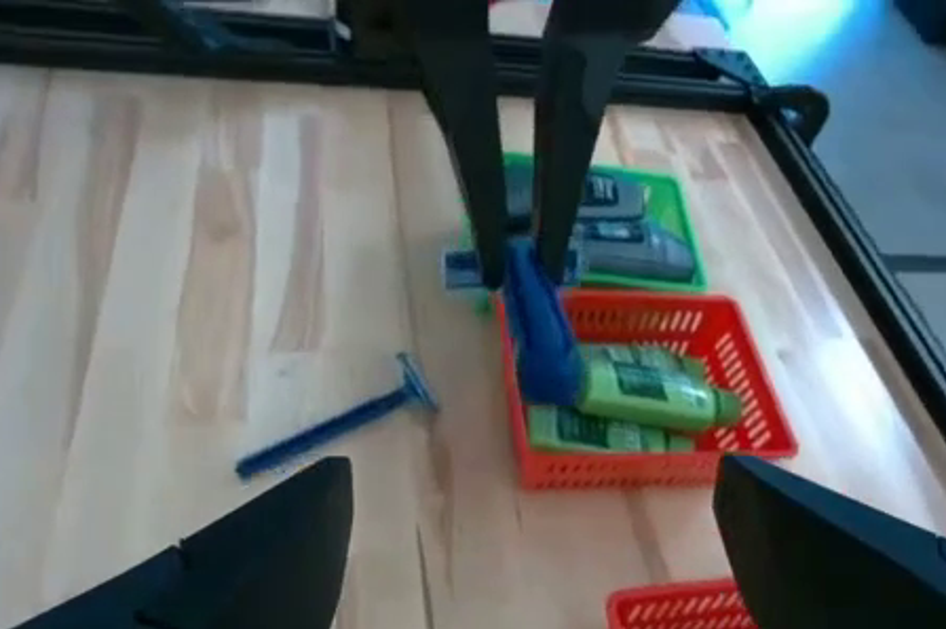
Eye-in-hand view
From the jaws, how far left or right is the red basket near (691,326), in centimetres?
Should be 11.9cm to the right.
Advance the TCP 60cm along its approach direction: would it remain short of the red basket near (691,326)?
No.
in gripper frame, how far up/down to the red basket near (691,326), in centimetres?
You'd move 6.7cm down.
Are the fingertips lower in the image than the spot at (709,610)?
No.
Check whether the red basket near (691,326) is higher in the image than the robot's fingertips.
Yes.
